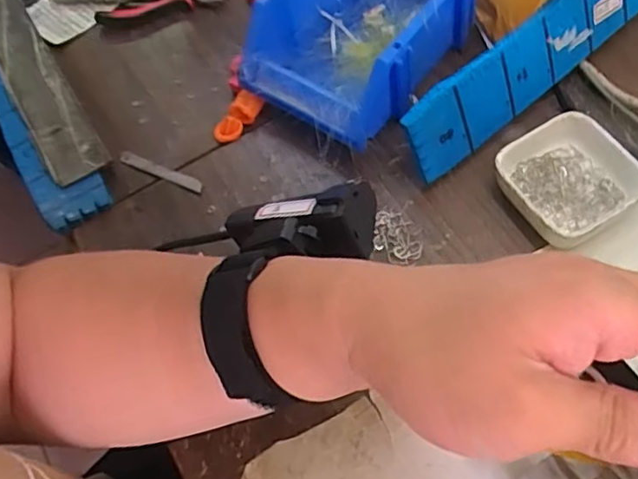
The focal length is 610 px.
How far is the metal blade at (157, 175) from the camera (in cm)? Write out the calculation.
Endpoints: (120, 156), (202, 189)
True span ≈ 7.0 cm
Span in pixels = √((202 - 120)² + (189 - 156)²) = 88 px
Depth = focal length · true span / span in pixels = 610 · 7.0 / 88 = 48.5 cm
